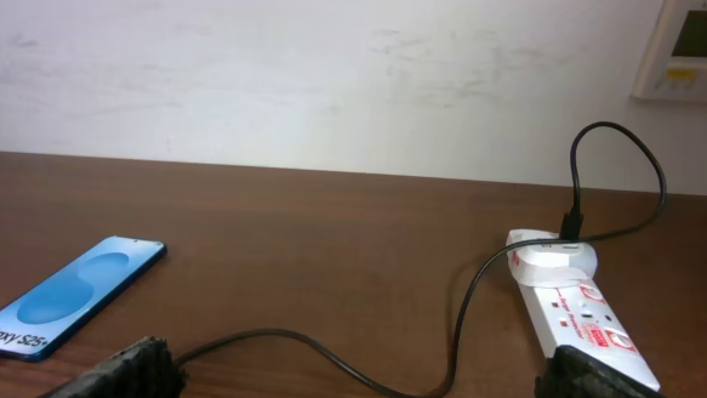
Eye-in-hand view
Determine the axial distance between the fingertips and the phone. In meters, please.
About 0.171 m.

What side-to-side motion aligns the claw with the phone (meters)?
Left 0.267 m.

